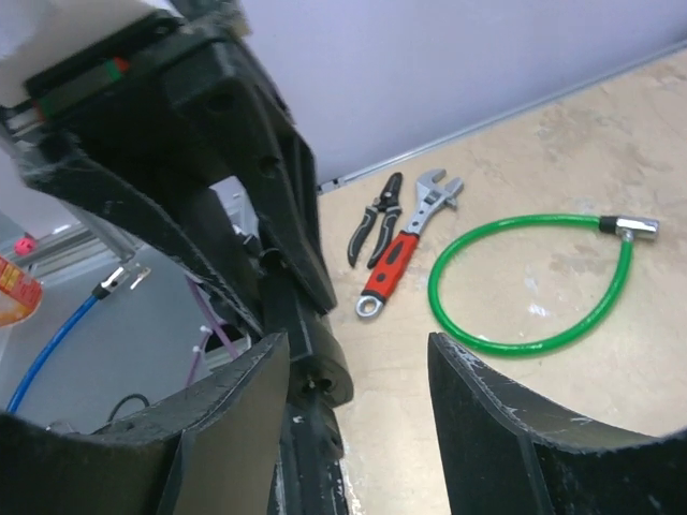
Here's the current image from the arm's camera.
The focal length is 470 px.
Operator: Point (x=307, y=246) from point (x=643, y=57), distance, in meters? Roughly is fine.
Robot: 0.79
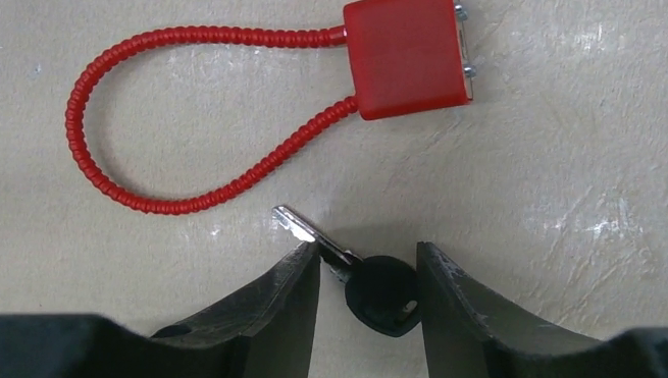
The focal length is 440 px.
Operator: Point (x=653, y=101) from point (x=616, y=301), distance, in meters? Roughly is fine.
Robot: 0.07
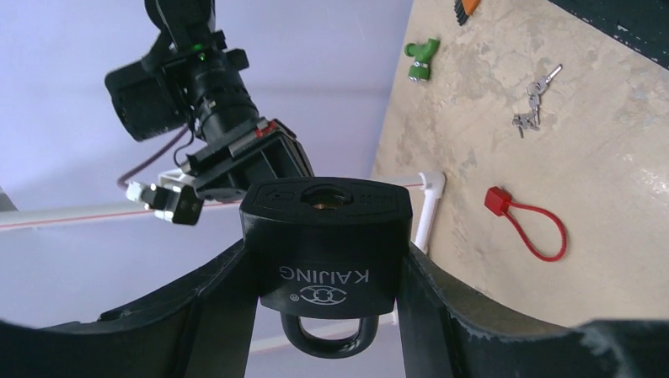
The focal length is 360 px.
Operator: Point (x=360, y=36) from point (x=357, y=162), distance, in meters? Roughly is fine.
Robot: 0.37
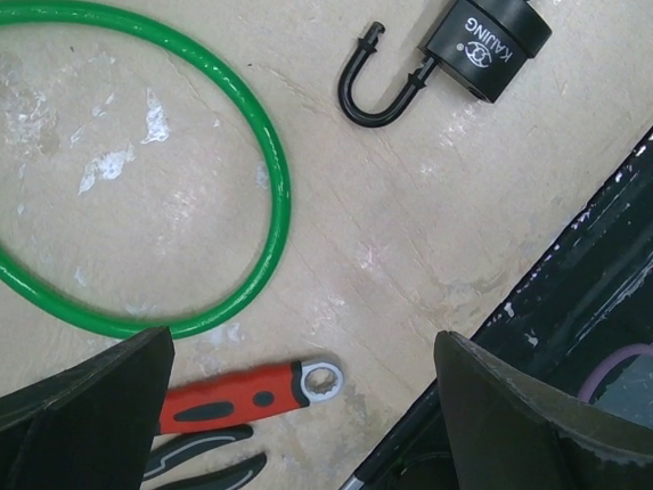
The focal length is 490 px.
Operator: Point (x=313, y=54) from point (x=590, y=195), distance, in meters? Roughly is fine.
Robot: 0.20
